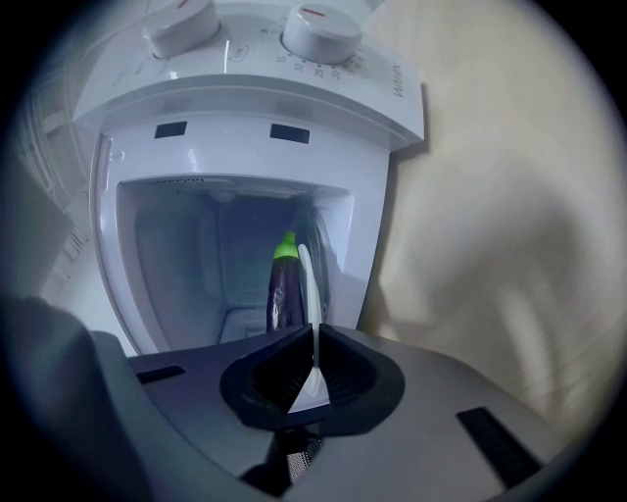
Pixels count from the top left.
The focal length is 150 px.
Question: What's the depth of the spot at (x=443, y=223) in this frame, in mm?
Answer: Roughly 91 mm.

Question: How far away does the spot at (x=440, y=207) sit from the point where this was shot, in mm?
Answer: I'd estimate 93 mm.

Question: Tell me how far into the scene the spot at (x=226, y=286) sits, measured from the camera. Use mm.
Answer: 336 mm or so.

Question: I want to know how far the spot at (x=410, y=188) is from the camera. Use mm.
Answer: It's roughly 118 mm from the lens.

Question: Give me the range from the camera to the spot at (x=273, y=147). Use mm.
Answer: The depth is 79 mm.

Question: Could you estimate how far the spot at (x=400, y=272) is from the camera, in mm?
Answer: 131 mm from the camera.

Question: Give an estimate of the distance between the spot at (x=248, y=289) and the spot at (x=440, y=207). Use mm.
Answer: 408 mm

